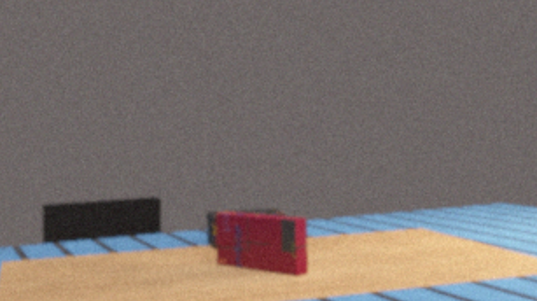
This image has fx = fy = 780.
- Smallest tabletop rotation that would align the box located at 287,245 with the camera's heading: 46°
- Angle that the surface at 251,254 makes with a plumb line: 0°
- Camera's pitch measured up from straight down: 88°
